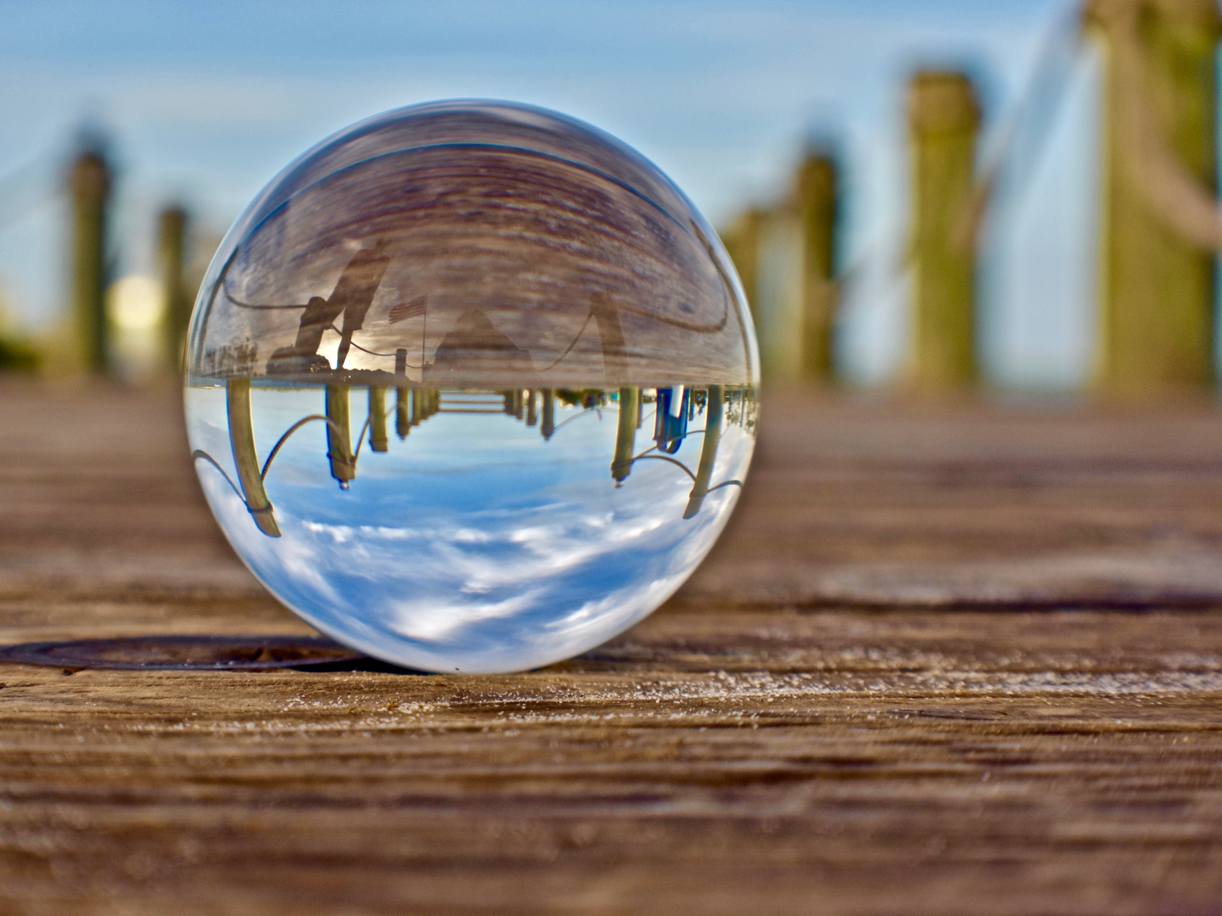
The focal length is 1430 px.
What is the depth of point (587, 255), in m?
0.200
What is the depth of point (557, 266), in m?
0.199
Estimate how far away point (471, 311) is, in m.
0.198
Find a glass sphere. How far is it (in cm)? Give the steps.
Position in the image: (472, 388)
Endpoints: (333, 137), (611, 636)
Span in pixels = √((611 - 333)² + (636 - 137)²) = 571 px
Physical span ≈ 8.0 cm
Depth = focal length · physical span / span in pixels = 1430 · 8.0 / 571 = 20.0 cm
